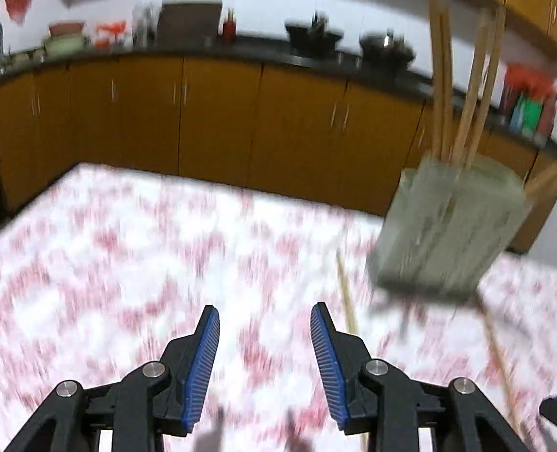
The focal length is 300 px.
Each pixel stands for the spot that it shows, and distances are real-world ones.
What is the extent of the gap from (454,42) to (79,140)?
2467 millimetres

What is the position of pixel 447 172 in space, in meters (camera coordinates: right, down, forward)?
(0.132, -0.043, 0.205)

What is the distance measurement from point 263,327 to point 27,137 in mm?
1657

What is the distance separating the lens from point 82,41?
1.472 metres

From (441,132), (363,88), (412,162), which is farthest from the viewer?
(412,162)

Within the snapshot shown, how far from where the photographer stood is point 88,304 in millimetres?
211

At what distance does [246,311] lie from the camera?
0.801 feet

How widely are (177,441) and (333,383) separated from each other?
13.5 centimetres

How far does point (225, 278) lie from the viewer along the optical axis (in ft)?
0.885

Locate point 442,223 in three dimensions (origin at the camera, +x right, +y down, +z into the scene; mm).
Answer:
(146, -3, 237)

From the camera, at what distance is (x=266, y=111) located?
4.354 feet

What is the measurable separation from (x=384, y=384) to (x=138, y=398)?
0.066 m

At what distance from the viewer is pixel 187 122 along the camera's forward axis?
1389 mm

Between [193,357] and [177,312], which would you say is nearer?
[193,357]

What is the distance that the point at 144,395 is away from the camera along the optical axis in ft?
0.207

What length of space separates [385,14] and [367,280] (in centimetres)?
185.7

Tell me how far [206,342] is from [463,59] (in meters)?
2.204

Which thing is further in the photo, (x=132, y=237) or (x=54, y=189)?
(x=54, y=189)

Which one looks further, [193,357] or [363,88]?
[363,88]

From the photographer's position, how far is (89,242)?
270mm

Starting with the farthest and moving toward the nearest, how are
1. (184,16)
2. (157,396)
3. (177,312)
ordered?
(184,16) > (177,312) > (157,396)

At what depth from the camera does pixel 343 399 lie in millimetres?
70

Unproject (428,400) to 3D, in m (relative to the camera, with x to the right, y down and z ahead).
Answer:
(0.044, 0.049, 0.067)
